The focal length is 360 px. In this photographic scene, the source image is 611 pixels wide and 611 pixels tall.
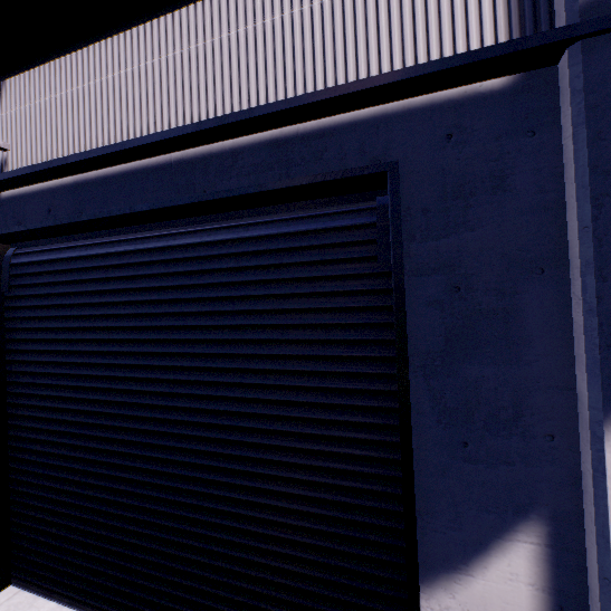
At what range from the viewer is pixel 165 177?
3.24m

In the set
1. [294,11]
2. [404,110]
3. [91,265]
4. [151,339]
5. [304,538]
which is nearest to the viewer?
[404,110]

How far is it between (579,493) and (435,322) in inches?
51.5

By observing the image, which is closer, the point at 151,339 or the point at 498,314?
the point at 498,314

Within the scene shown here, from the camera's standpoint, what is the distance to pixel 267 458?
3.32 metres

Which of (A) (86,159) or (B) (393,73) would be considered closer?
(B) (393,73)

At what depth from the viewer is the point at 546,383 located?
2.32 m

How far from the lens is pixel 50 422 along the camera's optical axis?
14.0 ft

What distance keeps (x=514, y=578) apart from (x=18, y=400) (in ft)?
17.8

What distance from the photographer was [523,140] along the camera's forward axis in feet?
7.53

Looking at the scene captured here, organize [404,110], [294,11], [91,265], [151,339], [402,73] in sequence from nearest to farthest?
[402,73] → [404,110] → [294,11] → [151,339] → [91,265]

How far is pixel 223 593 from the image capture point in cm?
353

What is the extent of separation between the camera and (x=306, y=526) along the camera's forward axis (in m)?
3.22

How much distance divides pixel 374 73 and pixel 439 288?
165 centimetres

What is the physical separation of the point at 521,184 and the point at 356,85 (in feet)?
4.14

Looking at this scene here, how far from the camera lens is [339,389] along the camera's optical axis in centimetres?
307

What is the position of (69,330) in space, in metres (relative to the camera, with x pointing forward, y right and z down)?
(4.13, -2.77, 0.28)

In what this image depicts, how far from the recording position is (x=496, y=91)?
91.9 inches

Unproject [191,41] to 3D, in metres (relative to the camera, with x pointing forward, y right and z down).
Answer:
(3.10, -1.03, -2.39)

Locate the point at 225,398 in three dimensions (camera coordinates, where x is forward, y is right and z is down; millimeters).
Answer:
(3449, -777, 882)

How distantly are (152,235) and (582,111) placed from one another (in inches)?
144

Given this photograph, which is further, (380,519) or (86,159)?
(86,159)

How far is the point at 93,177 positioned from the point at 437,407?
3829 millimetres
